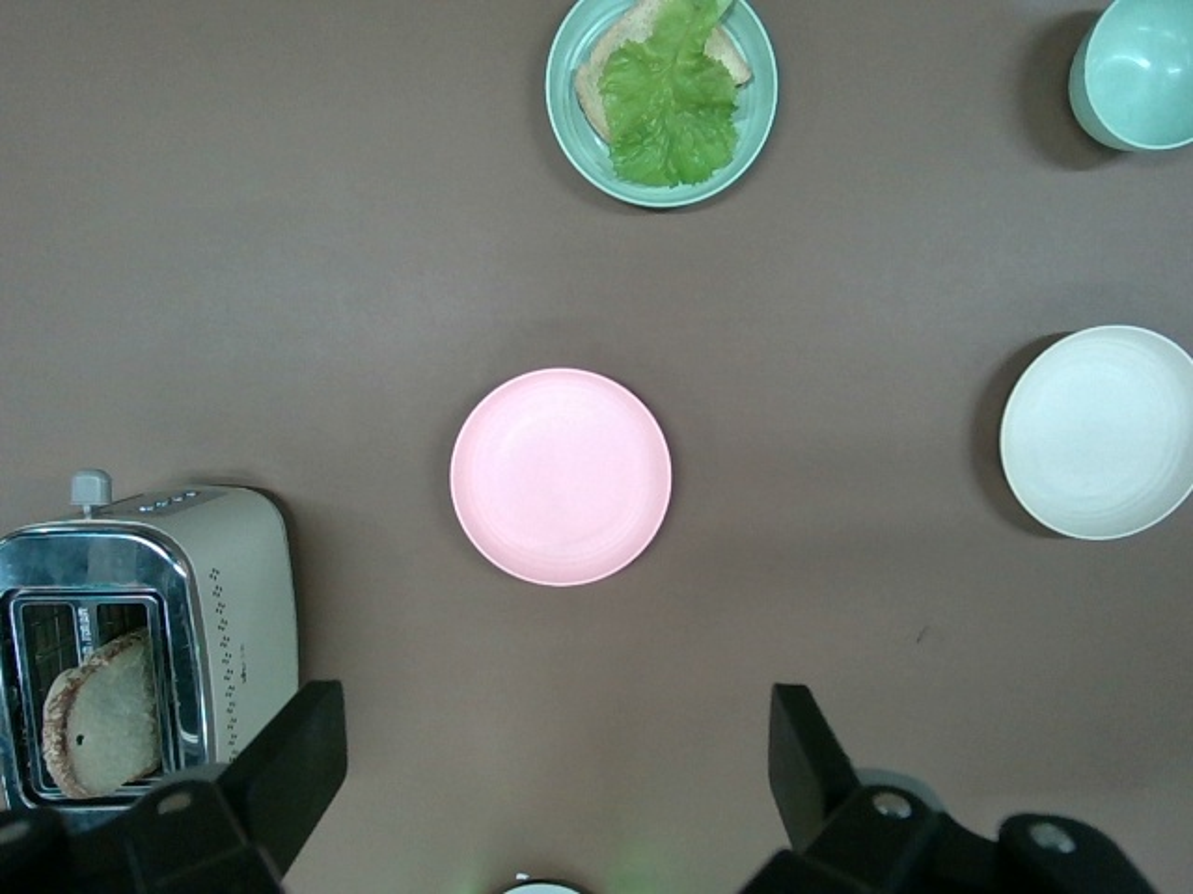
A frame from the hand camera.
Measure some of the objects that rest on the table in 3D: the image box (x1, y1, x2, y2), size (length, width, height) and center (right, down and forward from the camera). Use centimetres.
pink plate: [451, 369, 671, 587]; [19.3, 19.3, 1.8]; [-3.2, 2.8, 66.8] cm

